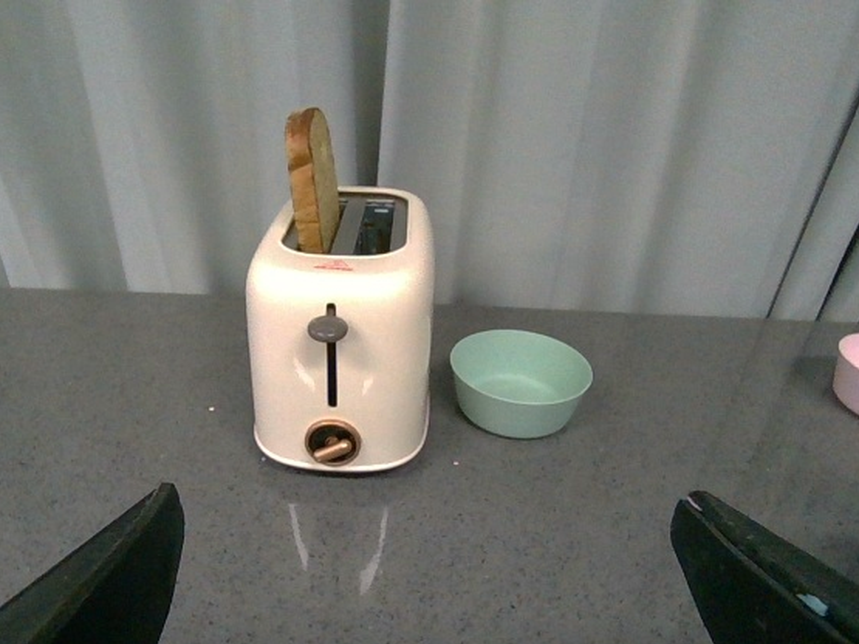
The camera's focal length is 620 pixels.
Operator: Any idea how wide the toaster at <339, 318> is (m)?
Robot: The toaster at <339, 318>: about 0.123m.
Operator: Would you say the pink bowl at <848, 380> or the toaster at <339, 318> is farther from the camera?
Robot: The pink bowl is farther.
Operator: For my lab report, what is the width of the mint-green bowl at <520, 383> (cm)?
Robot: It's about 11.3cm across.
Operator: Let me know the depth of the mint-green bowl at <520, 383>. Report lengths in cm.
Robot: Roughly 57.6cm from the viewpoint.
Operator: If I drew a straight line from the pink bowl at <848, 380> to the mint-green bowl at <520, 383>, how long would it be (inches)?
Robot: Just about 11.7in.
